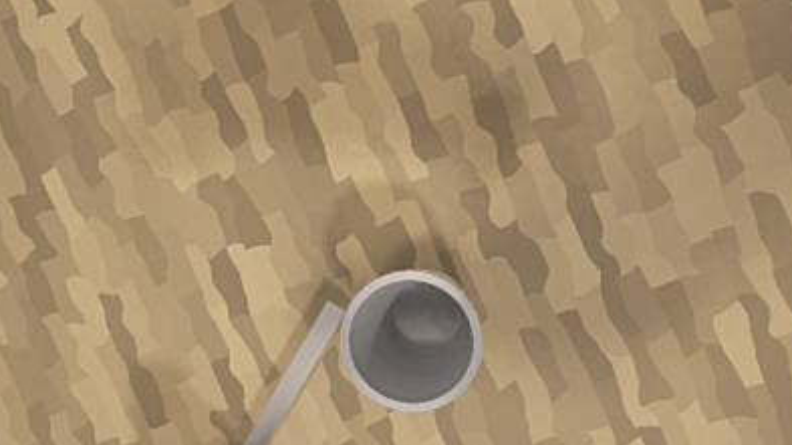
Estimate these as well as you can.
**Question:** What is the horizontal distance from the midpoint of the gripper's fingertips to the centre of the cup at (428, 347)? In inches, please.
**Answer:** 0.7

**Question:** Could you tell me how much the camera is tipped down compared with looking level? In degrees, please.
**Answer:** 81

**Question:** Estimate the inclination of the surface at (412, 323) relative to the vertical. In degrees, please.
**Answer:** 89

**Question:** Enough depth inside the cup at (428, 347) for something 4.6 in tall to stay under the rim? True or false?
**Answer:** False

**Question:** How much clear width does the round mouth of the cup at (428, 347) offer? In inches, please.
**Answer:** 1.8

